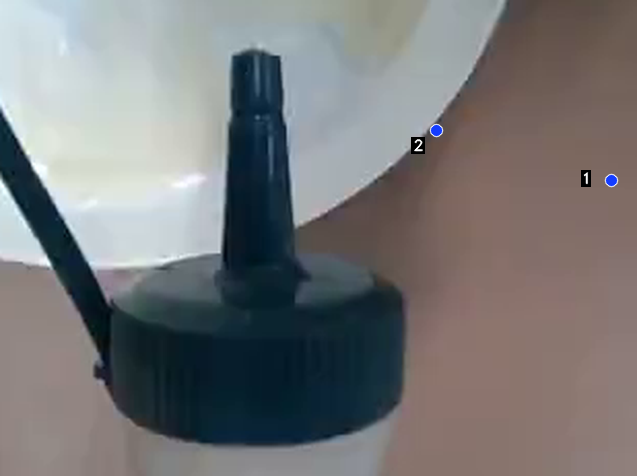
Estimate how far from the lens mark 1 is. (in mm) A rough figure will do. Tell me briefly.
Somewhere near 253 mm.
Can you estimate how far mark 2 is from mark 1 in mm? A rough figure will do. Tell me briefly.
Estimated: 64 mm.
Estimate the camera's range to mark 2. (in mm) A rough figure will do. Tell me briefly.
Roughly 231 mm.
